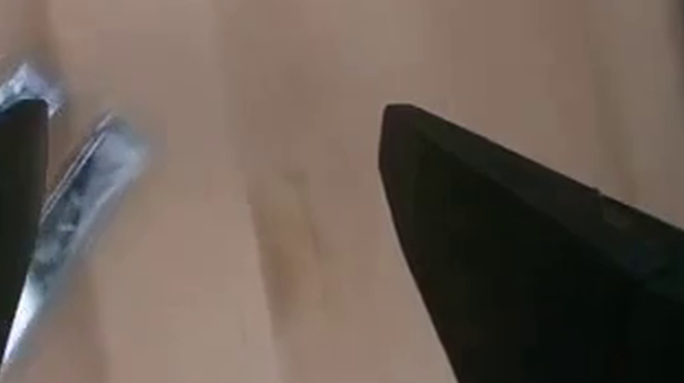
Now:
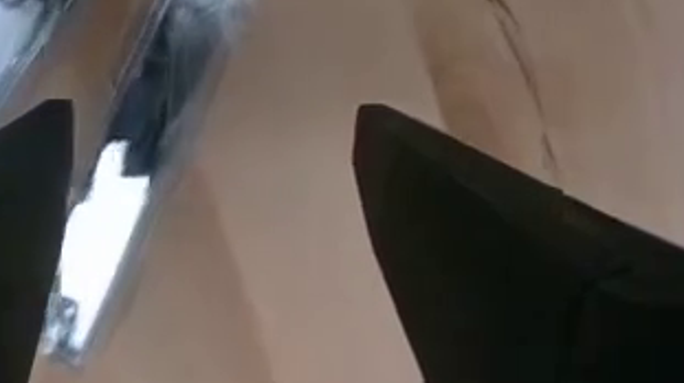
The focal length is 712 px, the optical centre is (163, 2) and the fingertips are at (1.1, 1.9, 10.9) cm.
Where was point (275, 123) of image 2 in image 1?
[152, 245]
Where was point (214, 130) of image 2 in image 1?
[110, 247]
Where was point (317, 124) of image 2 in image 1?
[180, 250]
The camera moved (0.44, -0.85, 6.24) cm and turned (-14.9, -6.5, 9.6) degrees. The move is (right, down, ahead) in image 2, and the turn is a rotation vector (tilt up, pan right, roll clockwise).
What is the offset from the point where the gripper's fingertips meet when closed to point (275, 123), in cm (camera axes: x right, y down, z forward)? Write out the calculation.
Match in image 1: (152, 245)
Lens distortion: small
With the camera's turn undone = (152, 245) rotated by (14.9, 6.5, -9.6) degrees = (255, 45)
Shift in y = 45 - 123 = -78 px
Pixels from centre = 45 - 2 = 43 px
Depth = (focal length * move down - pixels from centre * move ahead) / shift = (712 * (-0.85) - 43 * 6.24) / (-78) = (-605.2 - 268.32) / (-78) = -873.52 / (-78) = 11.2 cm
Right of the camera = (x - centre x) * depth / focal length = (275 - 163) * 11.2 / 712 = 1.8 cm
Down from the camera = (y - centre y) * depth / focal length = (123 - 2) * 11.2 / 712 = 1.9 cm
From the fingertips = (right, down, depth) - fingertips = (1.8, 1.9, 11.2) - (1.1, 1.9, 10.9) = (0.7, 0.0, 0.3) cm
Between the fingers? yes
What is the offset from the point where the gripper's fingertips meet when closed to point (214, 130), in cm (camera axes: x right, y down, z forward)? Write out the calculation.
Match in image 1: (110, 247)
Lens distortion: small
With the camera's turn undone = (110, 247) rotated by (14.9, 6.5, -9.6) degrees = (216, 52)
Shift in y = 52 - 130 = -78 px
Pixels from centre = 52 - 2 = 50 px
Depth = (focal length * move down - pixels from centre * move ahead) / shift = (712 * (-0.85) - 50 * 6.24) / (-78) = (-605.2 - 312) / (-78) = -917.2 / (-78) = 11.8 cm
Right of the camera = (x - centre x) * depth / focal length = (214 - 163) * 11.8 / 712 = 0.8 cm
Down from the camera = (y - centre y) * depth / focal length = (130 - 2) * 11.8 / 712 = 2.1 cm
From the fingertips = (right, down, depth) - fingertips = (0.8, 2.1, 11.8) - (1.1, 1.9, 10.9) = (-0.3, 0.2, 0.9) cm
Between the fingers? maybe
